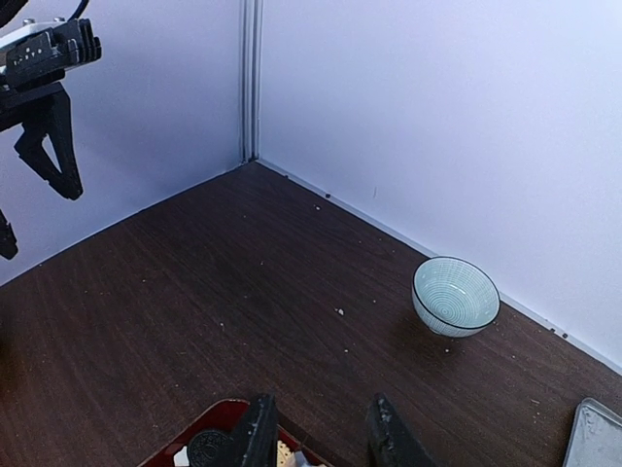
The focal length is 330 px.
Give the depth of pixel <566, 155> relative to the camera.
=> Looking through the camera, pixel <566, 155> is about 31.9 cm away.
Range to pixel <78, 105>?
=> The estimated depth of pixel <78, 105> from the camera is 38.4 cm.
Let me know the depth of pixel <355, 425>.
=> From where the picture was taken, pixel <355, 425> is about 28.1 cm away.
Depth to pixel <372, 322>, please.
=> The depth of pixel <372, 322> is 38.3 cm.
